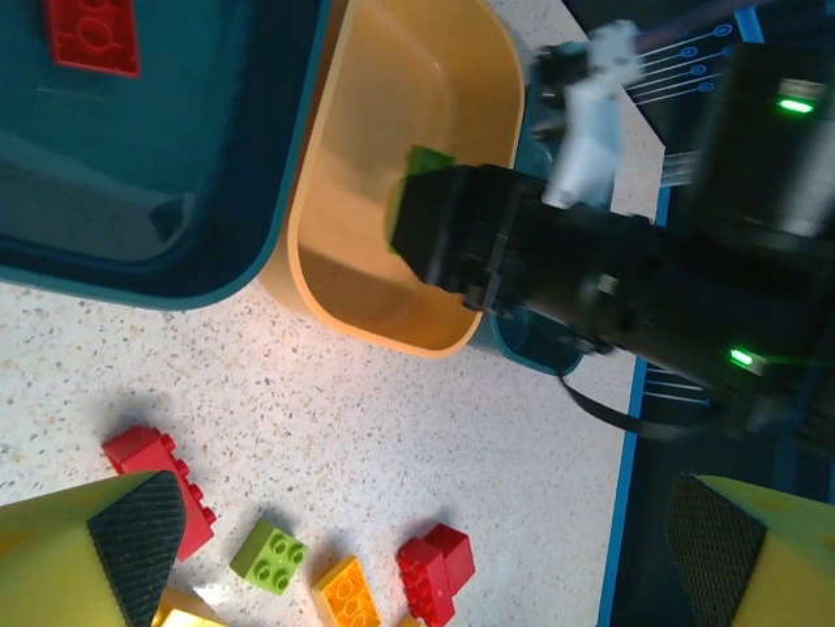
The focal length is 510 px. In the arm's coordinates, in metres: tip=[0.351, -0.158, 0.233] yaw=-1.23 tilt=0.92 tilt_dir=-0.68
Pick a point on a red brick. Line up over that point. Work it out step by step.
Red brick: at (91, 33)
Spot straight below the gripper: (85, 370)
Error right in the image ~ -0.001 m
Error up in the image ~ 0.150 m
Image right, in the arm's axes = (cos(yaw), sin(yaw)) = (cos(-1.23), sin(-1.23)) = (0.334, -0.942)
Image up, in the arm's axes = (-sin(yaw), cos(yaw)) = (0.942, 0.334)
Move = error right * image right + error up * image up = -0.001 * (0.334, -0.942) + 0.150 * (0.942, 0.334) = (0.141, 0.051) m
Target = tip + move = (0.351, -0.158) + (0.141, 0.051) = (0.492, -0.107) m
Length of the move = sqrt(0.141**2 + 0.051**2) = 0.150 m
Lined up to begin with (within 0.02 m)? 0.150 >= 0.02, so no
